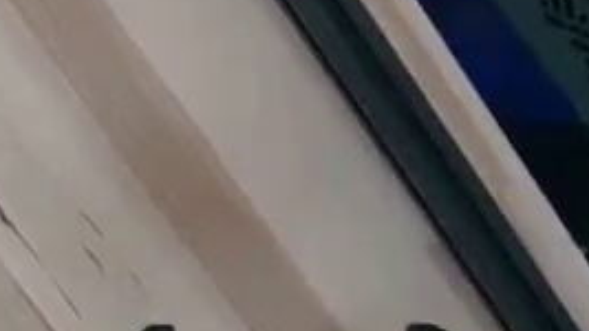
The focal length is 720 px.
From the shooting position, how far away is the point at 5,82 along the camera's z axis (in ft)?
0.832

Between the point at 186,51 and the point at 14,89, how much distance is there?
0.211 feet

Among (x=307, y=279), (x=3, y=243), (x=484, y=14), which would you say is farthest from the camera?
(x=484, y=14)

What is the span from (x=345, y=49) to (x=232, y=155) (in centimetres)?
5.6

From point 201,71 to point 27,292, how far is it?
0.105 m

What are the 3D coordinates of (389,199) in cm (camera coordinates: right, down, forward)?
(3.6, 1.4, 28.2)

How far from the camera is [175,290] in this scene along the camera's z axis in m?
0.267

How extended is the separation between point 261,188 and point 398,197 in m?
0.053

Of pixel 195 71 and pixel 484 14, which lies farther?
pixel 484 14

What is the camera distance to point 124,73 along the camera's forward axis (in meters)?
0.262

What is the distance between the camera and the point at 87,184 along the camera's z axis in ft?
0.852

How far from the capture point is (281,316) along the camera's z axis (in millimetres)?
275

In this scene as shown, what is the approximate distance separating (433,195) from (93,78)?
0.132m

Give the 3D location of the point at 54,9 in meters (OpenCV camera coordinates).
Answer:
(-0.087, -0.056, 0.257)

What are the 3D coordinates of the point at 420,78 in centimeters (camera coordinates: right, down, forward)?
(4.5, -3.1, 27.2)

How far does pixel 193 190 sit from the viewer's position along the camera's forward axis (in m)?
0.267

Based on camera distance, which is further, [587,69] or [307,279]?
[587,69]

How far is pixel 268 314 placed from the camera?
273 millimetres

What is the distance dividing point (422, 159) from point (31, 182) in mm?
143

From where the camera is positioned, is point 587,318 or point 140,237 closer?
point 140,237

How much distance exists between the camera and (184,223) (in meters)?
0.267

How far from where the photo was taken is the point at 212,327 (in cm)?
26.9

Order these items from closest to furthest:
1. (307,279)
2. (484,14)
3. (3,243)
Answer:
1. (3,243)
2. (307,279)
3. (484,14)
